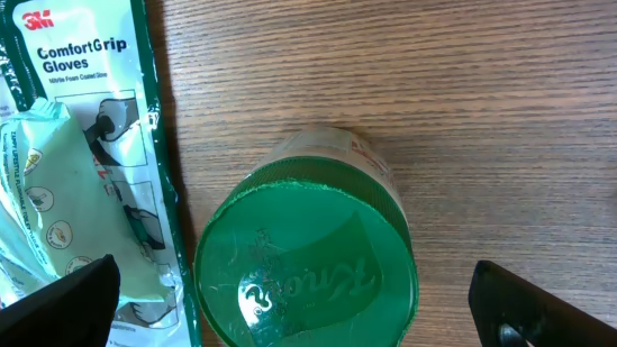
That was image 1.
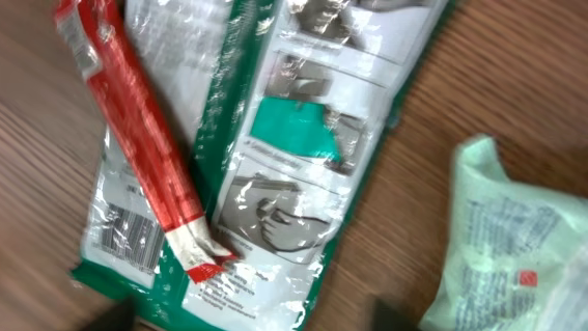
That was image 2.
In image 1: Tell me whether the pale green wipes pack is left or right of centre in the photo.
left
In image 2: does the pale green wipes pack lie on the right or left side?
right
